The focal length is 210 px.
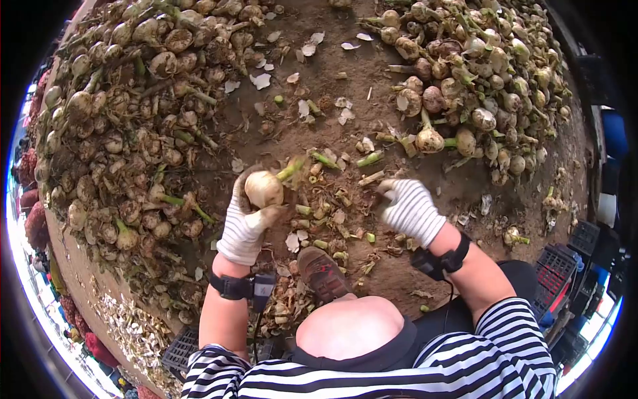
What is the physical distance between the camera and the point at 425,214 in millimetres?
266

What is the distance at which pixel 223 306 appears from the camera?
0.250m

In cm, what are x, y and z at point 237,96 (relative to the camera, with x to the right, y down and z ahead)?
(-19.4, -25.4, 40.0)

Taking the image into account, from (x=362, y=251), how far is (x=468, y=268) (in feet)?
0.913

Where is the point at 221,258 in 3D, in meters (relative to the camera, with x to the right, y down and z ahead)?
(-0.145, 0.078, 0.268)

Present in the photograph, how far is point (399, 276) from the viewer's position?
1.668 ft

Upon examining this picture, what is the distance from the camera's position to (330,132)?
42.1cm

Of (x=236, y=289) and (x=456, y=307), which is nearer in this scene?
(x=236, y=289)

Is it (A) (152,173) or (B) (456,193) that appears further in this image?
(B) (456,193)

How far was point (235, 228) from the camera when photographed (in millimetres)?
264

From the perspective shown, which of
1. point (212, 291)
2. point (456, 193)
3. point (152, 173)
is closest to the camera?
point (212, 291)

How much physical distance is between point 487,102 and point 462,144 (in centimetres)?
12.0

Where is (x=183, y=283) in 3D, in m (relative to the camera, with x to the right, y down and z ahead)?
(-0.465, 0.263, 0.540)

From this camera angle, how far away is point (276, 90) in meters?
0.399

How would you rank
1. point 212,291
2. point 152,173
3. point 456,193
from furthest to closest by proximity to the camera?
point 456,193
point 152,173
point 212,291

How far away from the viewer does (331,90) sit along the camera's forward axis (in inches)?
15.96

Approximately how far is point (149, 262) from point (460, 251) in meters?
0.719

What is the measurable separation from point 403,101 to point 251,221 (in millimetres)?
368

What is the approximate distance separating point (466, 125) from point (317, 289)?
20.59 inches

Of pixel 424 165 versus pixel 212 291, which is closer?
pixel 212 291

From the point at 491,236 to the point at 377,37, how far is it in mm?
672

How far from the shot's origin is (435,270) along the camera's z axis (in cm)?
28.9

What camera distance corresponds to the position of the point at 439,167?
0.433 metres
